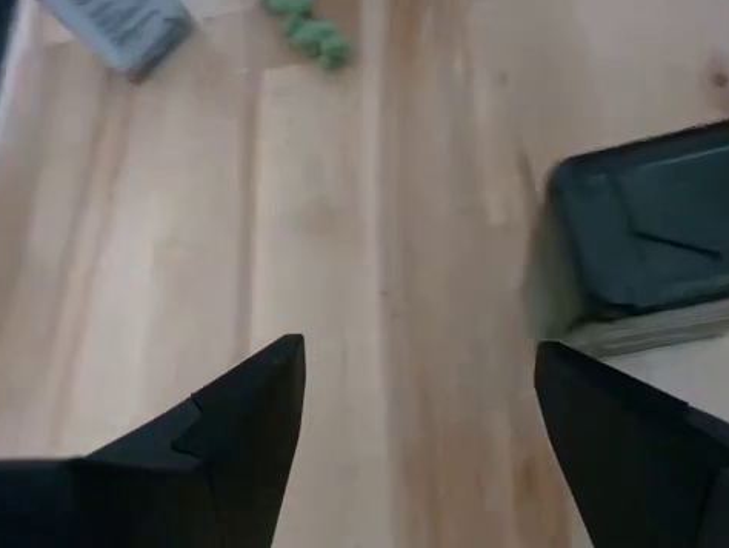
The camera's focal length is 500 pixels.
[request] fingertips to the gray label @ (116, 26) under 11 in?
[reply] yes
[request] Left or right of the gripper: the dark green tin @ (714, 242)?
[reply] right
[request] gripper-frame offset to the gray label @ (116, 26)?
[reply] left 4.6 in, up 3.1 in, forward 5.0 in
